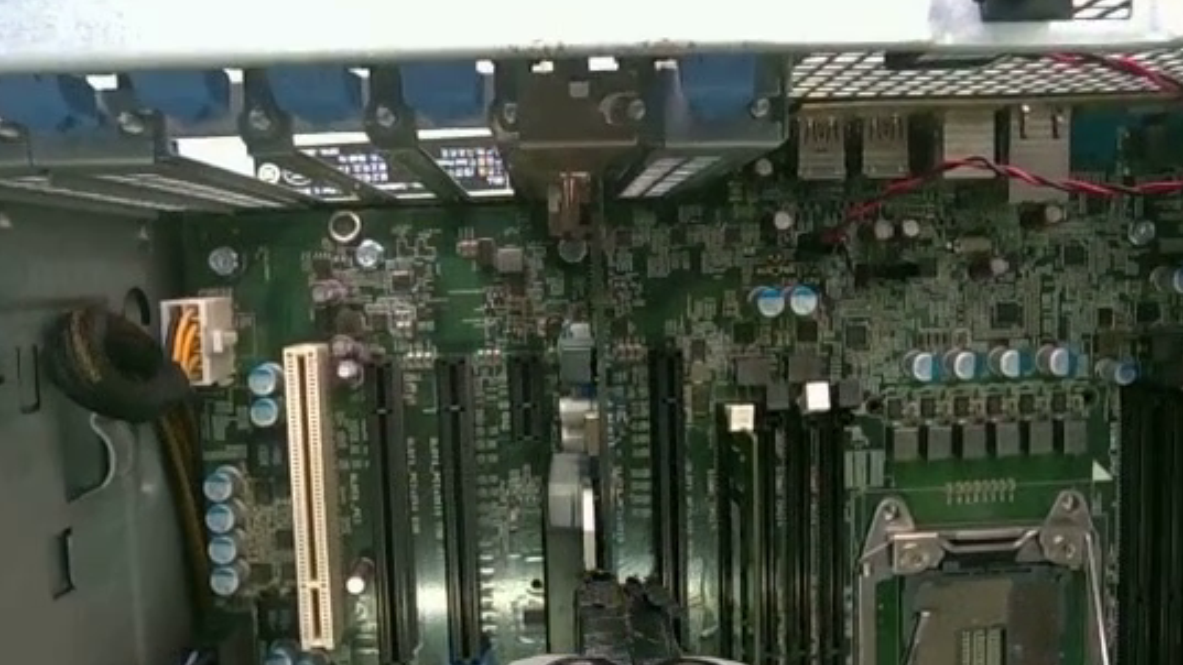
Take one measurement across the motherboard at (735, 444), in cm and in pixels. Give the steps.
Real size ≈ 27.4 cm
Endpoints: (209, 458), (1125, 435)
Size in pixels = √((1125 − 209)² + (458 − 435)²) = 916 px
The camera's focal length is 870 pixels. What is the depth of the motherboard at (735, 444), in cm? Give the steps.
Depth = focal length × real size / size in pixels = 870 × 27.4 / 916 = 26.0 cm
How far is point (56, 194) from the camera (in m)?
0.178
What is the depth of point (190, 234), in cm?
24.6
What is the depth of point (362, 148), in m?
0.154
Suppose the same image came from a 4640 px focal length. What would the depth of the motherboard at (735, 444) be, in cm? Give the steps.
Depth = focal length × real size / size in pixels = 4640 × 27.4 / 916 = 138.8 cm
